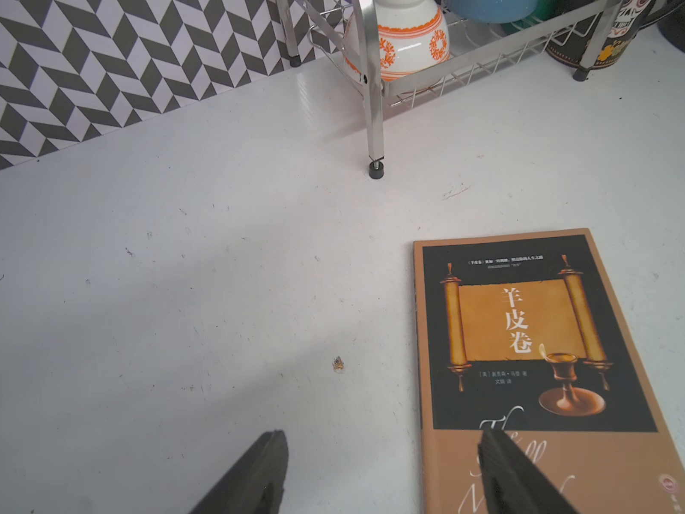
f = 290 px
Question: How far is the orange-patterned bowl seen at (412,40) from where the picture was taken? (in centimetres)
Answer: About 27.6 centimetres

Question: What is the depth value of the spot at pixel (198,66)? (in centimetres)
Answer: About 40.0 centimetres

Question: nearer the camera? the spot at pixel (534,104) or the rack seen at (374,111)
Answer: The rack seen at (374,111)

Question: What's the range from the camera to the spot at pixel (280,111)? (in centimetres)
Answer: About 39.5 centimetres

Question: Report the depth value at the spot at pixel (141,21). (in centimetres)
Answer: About 35.1 centimetres

